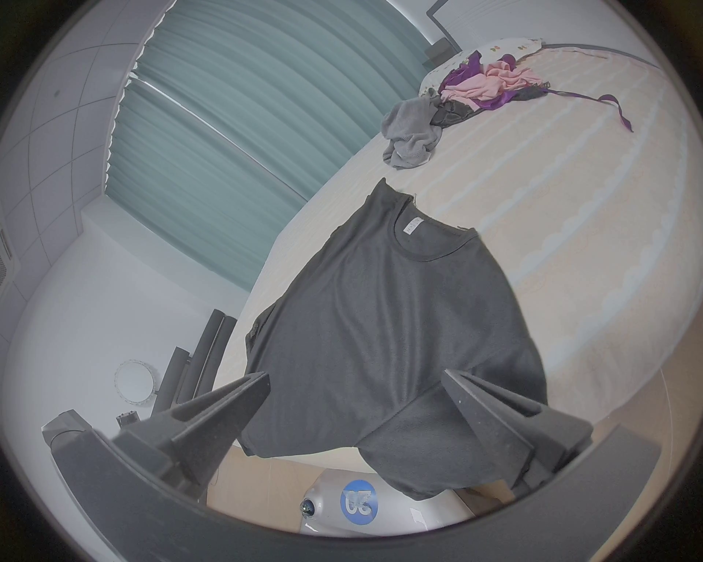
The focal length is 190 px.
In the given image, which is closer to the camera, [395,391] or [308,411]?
[395,391]

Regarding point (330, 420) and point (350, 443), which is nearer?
point (350, 443)

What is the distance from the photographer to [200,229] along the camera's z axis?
180.3 cm

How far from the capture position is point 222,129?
1.137 m

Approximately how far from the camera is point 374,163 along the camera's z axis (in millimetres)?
642

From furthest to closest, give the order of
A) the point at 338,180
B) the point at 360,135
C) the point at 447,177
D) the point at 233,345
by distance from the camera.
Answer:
the point at 360,135, the point at 338,180, the point at 233,345, the point at 447,177

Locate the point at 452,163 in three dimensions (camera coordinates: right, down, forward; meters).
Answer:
(0.187, -0.217, 0.291)

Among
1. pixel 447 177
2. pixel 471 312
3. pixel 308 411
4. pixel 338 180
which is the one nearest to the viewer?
pixel 471 312

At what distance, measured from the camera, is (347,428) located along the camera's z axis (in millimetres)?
178

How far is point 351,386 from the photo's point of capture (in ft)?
0.678

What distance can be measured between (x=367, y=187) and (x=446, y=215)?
35.5 cm

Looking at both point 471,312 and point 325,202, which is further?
point 325,202

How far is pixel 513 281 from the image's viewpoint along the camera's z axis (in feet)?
0.447

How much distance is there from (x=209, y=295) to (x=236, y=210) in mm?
1187

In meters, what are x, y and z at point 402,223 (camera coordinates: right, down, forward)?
(0.087, -0.096, 0.305)

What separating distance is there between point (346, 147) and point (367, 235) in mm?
1414

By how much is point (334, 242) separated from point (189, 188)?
83.00 inches

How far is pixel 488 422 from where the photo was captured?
0.166 feet

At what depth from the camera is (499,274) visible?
0.148 metres

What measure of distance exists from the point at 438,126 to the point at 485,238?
44.3 centimetres

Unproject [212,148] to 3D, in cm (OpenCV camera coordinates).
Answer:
(-123.4, -118.5, 123.3)

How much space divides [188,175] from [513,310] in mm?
2392

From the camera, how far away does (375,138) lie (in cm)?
98.6
